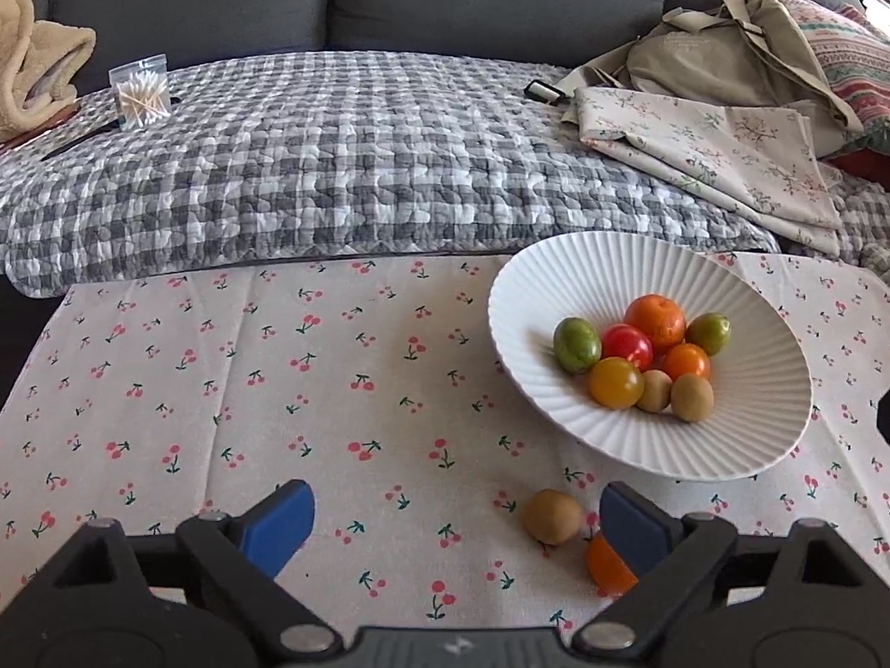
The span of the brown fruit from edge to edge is 2.8 centimeters.
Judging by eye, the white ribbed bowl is 35.9 centimeters from the camera.
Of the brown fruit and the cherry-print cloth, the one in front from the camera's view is the brown fruit.
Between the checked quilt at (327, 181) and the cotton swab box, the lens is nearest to the checked quilt.
